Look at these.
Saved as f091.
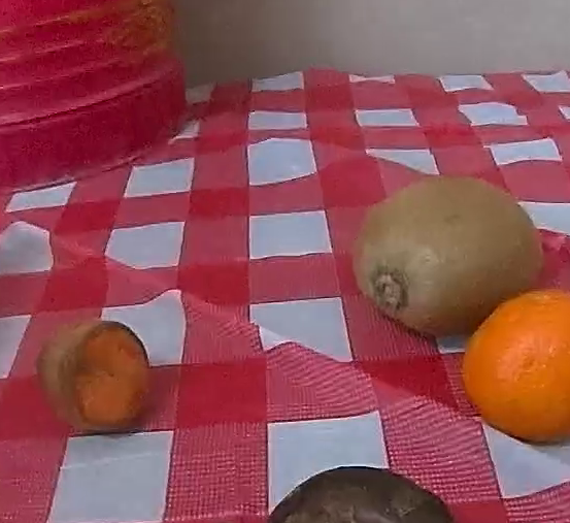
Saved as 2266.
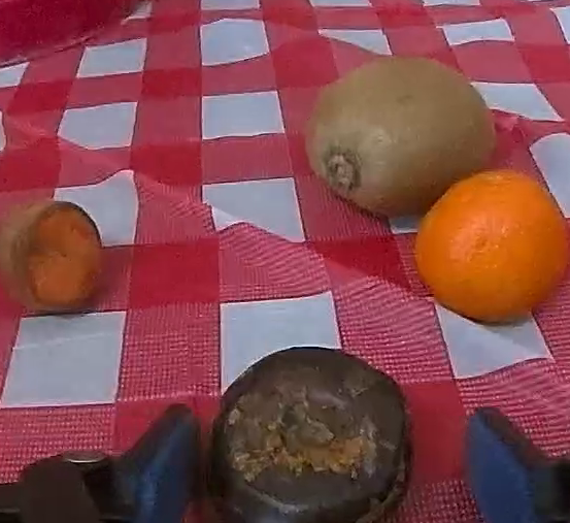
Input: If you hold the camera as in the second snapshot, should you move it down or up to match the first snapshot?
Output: up
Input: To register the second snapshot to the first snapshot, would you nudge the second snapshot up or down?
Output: down
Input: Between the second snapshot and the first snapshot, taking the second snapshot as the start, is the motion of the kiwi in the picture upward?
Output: no
